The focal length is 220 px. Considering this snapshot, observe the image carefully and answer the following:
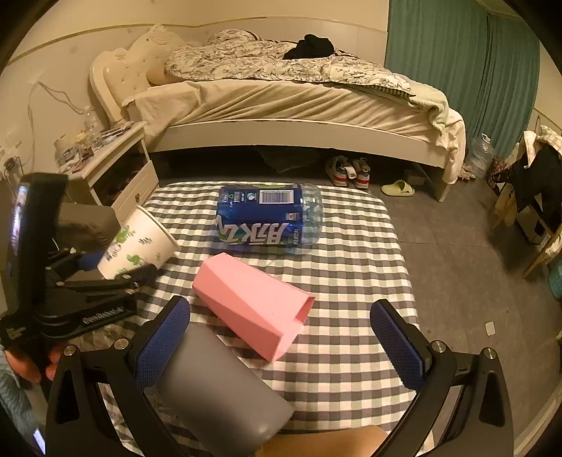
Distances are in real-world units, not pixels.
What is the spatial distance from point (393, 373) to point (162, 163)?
1565mm

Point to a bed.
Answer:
(281, 102)

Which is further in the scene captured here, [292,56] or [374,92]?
[292,56]

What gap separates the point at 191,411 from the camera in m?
0.095

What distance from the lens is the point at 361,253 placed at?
0.844ft

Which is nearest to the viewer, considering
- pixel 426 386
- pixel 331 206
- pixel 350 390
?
pixel 426 386

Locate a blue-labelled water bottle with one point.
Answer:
[267, 220]

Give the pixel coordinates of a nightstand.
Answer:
(109, 158)

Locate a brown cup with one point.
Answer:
(327, 441)

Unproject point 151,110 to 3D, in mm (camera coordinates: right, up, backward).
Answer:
(-692, 675, -865)

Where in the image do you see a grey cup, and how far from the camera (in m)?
[218,383], 0.108 m

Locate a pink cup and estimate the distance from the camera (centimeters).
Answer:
(253, 306), 15.2 centimeters

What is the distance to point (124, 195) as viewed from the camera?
2.729ft

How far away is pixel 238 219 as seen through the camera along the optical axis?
21.6cm

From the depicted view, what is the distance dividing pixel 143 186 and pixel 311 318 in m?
1.139

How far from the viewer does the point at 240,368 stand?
4.99 inches

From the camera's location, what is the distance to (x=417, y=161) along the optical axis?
3.265ft

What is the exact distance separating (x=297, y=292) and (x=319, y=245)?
11.7cm

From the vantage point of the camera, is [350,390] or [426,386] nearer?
[426,386]

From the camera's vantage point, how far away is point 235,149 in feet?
4.674

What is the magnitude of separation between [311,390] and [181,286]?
6.92 inches

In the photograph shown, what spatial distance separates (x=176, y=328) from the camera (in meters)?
0.091

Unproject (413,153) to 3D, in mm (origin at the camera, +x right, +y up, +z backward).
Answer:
(726, 451, -962)
